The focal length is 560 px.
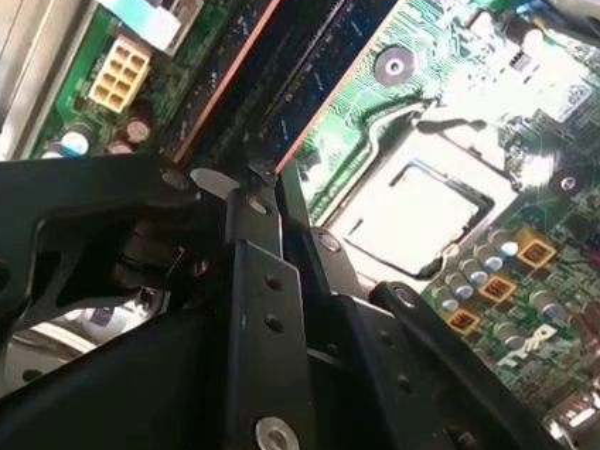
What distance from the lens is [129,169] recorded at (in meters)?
0.10

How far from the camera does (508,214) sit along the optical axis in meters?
0.20

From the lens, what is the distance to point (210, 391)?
0.07 m

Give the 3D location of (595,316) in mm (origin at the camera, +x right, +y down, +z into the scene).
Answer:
(114, 35, 231)

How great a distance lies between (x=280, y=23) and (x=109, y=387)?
4.41 inches

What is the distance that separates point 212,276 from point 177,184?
0.077ft

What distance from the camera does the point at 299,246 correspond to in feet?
0.42

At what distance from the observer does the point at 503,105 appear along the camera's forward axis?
0.579ft

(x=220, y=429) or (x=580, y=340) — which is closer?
(x=220, y=429)

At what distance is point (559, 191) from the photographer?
0.20m

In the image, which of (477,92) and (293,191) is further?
(477,92)

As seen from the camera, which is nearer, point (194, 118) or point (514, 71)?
point (194, 118)

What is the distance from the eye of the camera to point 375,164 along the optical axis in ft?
0.59

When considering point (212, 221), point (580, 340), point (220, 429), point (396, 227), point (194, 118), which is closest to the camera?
point (220, 429)

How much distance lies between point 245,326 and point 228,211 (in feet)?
0.14

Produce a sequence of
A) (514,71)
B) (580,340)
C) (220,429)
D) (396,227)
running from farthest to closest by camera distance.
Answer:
1. (580,340)
2. (396,227)
3. (514,71)
4. (220,429)

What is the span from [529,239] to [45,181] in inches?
6.42

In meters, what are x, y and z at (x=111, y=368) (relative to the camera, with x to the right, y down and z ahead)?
(-0.024, 0.018, 0.070)

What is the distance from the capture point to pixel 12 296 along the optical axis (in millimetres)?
65

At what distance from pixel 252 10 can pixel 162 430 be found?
0.331 ft

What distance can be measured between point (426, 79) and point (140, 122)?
0.08 metres

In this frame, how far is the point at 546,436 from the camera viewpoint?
0.10m

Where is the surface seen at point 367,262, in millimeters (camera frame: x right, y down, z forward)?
(23, 13, 199)
